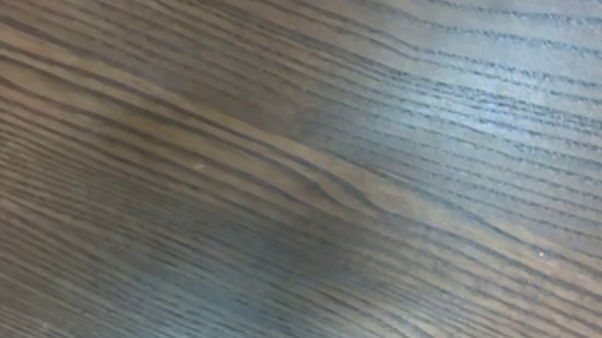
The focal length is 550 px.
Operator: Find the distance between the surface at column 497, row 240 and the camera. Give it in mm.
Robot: Approximately 221 mm.
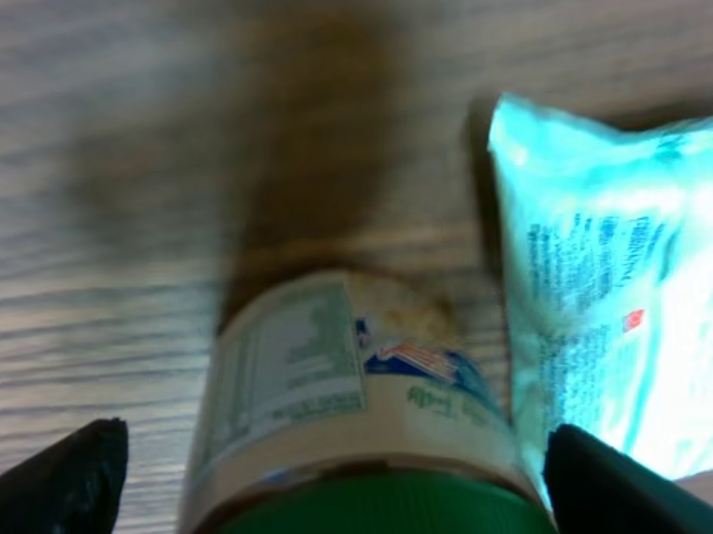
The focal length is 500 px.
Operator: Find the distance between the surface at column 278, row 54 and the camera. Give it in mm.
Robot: Approximately 97 mm.
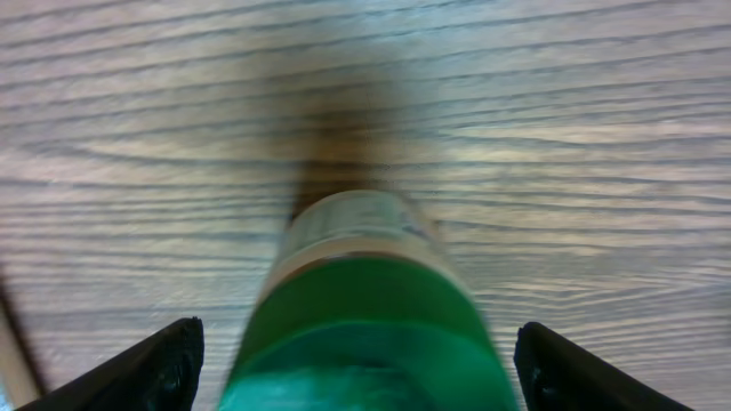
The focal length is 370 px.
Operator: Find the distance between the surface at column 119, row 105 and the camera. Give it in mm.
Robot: Approximately 134 mm.
